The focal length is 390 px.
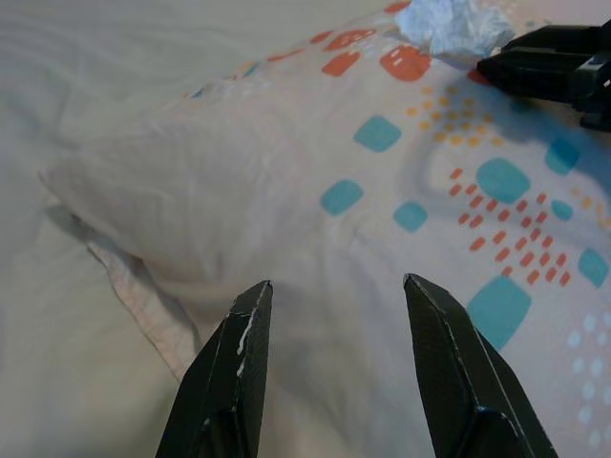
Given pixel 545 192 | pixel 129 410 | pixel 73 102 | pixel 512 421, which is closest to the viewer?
pixel 512 421

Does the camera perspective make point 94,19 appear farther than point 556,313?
Yes

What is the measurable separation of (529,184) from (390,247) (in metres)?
0.086

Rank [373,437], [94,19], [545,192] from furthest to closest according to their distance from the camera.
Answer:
[94,19]
[545,192]
[373,437]

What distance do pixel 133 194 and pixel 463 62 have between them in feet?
0.767

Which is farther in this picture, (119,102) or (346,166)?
(119,102)

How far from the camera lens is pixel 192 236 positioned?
23.0 cm

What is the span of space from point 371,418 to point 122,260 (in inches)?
8.69

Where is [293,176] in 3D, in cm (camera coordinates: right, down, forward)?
(-0.8, -2.7, 21.2)

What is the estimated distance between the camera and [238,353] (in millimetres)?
79

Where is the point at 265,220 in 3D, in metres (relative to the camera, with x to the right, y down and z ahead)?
(-0.023, -0.004, 0.205)

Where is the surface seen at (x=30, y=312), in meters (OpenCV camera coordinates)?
(-0.198, 0.061, 0.274)

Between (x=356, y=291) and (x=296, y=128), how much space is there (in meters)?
0.107

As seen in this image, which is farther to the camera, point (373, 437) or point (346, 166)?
point (346, 166)

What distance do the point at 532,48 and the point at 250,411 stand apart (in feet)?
0.835

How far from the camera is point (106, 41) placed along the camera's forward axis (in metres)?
0.538

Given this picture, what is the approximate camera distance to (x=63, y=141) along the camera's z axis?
400 millimetres

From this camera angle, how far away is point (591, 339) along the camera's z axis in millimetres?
170

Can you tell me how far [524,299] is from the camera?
0.172 meters

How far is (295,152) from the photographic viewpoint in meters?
0.221

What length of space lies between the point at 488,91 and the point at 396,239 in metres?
0.127

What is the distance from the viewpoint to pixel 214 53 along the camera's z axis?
0.531 metres

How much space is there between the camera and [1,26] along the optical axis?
1.781 ft
